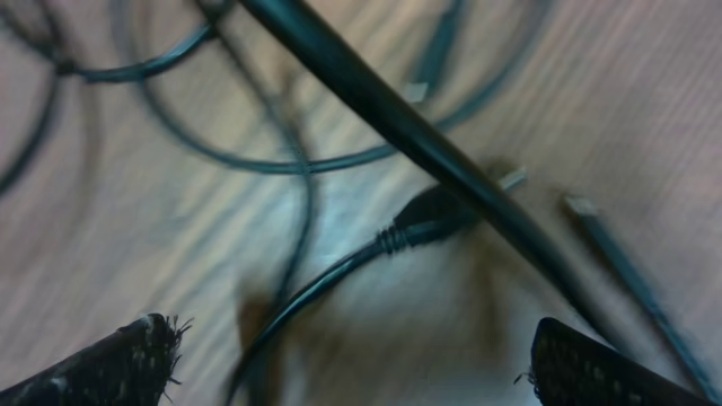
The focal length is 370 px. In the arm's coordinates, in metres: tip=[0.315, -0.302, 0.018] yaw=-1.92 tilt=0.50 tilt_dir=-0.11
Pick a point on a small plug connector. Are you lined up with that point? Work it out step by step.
Small plug connector: pixel (434, 215)
Where the gripper would land: (368, 309)
Gap right in the picture ≈ 0.023 m
Gap up in the picture ≈ 0.032 m
Picture right, in the arm's axes = (cos(yaw), sin(yaw)) = (cos(-1.92), sin(-1.92)) = (-0.342, -0.940)
Picture up, in the arm's axes = (-sin(yaw), cos(yaw)) = (0.940, -0.342)
Move = gap right * picture right + gap up * picture up = 0.023 * (-0.342, -0.940) + 0.032 * (0.940, -0.342) = (0.022, -0.033) m
Target = tip + move = (0.315, -0.302) + (0.022, -0.033) = (0.337, -0.335) m
Distance to move = sqrt(0.022^2 + (-0.033)^2) = 0.040 m
Lined up (within 0.02 m)? 0.040 >= 0.02, so no
